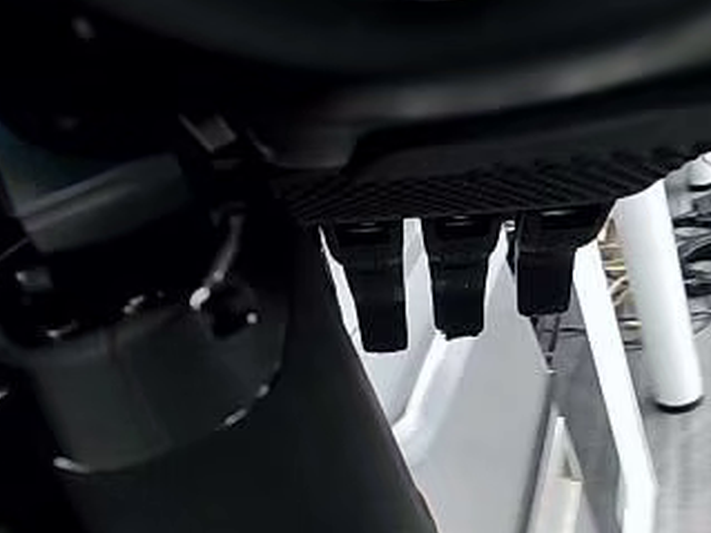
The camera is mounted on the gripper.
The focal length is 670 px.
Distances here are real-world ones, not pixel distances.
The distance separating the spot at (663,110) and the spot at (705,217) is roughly 1306 mm.
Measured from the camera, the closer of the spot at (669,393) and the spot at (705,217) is the spot at (669,393).
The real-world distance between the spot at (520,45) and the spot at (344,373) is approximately 41 mm.
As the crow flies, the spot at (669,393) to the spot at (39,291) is 933 mm.
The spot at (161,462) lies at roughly 68 mm from the camera.
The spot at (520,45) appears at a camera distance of 52 mm.
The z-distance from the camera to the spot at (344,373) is 78 mm.
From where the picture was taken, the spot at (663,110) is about 57 mm away.
